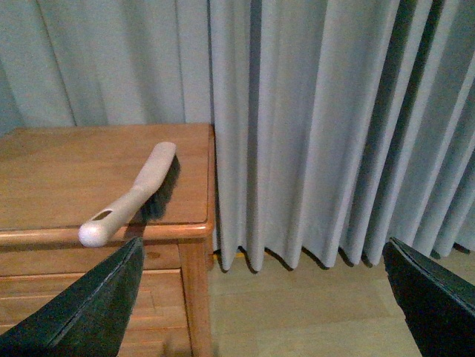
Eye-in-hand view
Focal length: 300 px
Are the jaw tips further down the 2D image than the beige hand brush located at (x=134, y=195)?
Yes.
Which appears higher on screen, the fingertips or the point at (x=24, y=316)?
The fingertips.
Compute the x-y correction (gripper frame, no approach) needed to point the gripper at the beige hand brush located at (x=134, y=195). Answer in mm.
131 mm to the left / 120 mm down.
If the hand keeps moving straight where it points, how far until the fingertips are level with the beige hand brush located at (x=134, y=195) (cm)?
22 cm.
